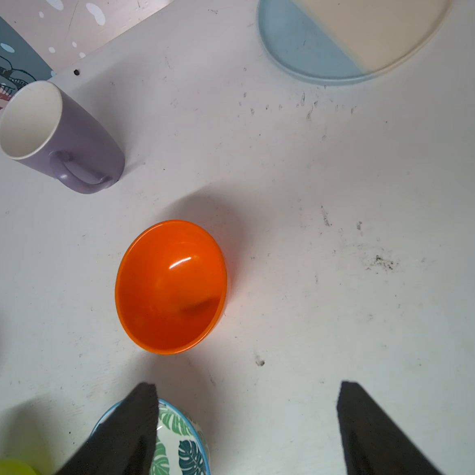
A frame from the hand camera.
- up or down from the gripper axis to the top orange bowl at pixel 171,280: down
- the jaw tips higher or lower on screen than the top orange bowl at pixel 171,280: lower
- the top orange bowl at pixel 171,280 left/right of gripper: left
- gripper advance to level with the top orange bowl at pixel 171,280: 0.179 meters
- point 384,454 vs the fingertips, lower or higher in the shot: lower
